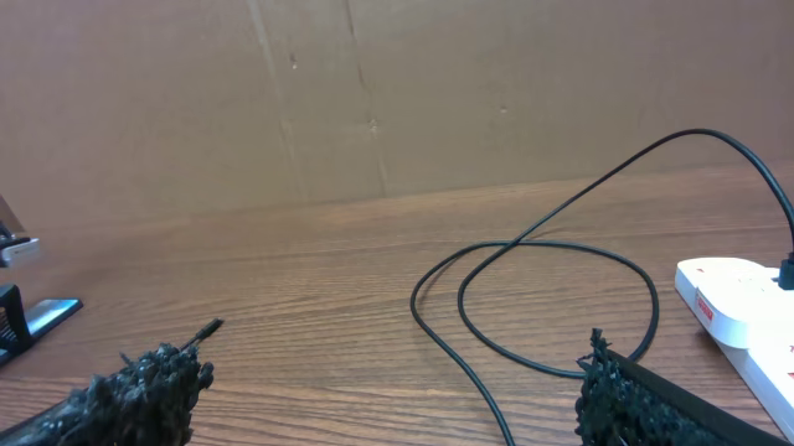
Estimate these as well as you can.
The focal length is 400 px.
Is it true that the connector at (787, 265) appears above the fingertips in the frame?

yes

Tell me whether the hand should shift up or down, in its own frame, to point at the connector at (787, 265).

down

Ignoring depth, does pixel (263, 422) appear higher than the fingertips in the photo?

no

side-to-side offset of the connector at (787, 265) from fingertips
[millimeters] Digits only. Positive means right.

245

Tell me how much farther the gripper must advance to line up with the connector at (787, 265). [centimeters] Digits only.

14.6

